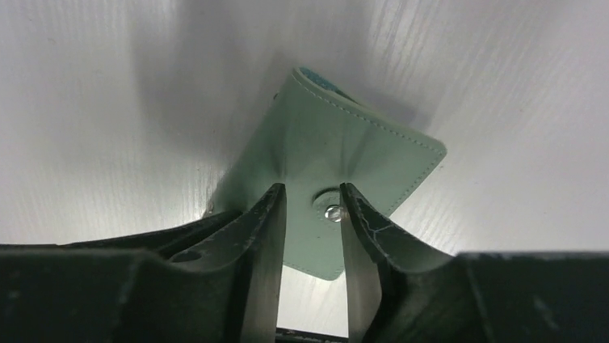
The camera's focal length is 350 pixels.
end effector lateral offset to the card holder at (354,141) ... 2cm right
measured depth of the card holder at (354,141) ... 15cm
